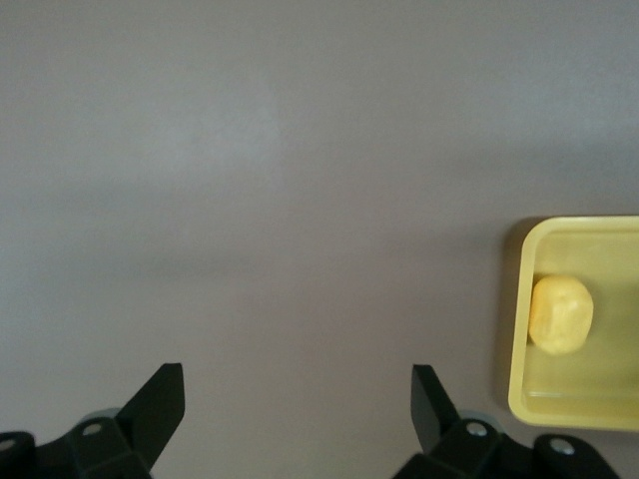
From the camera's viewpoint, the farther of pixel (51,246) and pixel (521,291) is pixel (51,246).
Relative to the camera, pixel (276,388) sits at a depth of 55.5 centimetres.
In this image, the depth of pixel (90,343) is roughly 59.0 centimetres.
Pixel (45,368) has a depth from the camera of 61.6 centimetres.
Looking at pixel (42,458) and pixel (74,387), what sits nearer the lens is pixel (42,458).
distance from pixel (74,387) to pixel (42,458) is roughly 63.5 centimetres
